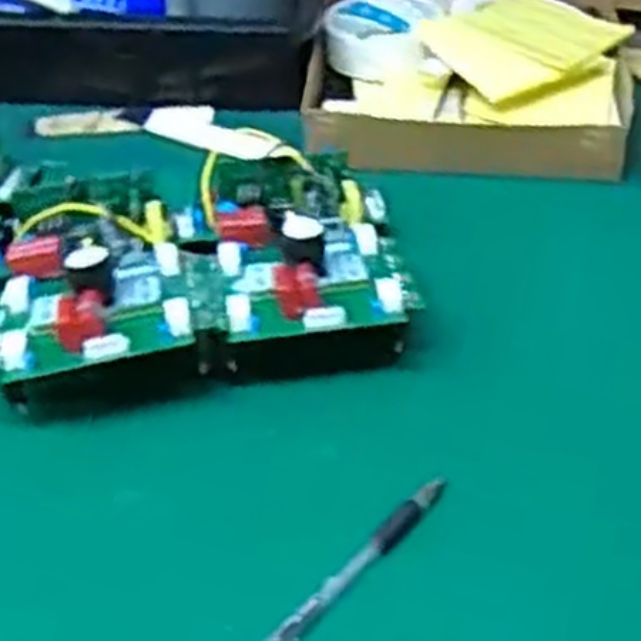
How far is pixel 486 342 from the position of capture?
650 millimetres

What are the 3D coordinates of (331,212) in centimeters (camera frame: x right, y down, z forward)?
(0.7, -6.4, 66.9)

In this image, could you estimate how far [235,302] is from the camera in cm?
58.3

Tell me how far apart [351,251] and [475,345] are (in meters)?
0.091

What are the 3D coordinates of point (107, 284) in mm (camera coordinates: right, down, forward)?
(-110, -19, 600)

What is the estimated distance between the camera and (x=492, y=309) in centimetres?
66.3

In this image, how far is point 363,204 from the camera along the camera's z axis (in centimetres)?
67.6

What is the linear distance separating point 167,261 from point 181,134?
197mm

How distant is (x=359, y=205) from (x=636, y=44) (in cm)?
33.7

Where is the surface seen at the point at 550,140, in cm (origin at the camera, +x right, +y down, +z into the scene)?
(15.3, -12.0, 73.2)

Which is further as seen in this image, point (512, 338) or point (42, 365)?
point (512, 338)

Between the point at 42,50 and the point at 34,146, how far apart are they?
0.162 metres

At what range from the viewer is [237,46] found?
2.630ft

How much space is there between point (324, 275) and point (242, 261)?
54mm

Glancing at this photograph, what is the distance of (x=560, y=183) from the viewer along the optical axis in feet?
2.433

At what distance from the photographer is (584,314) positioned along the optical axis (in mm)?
658

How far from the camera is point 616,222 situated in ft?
2.341

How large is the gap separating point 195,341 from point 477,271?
7.77 inches

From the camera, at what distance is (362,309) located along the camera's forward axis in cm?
58.3
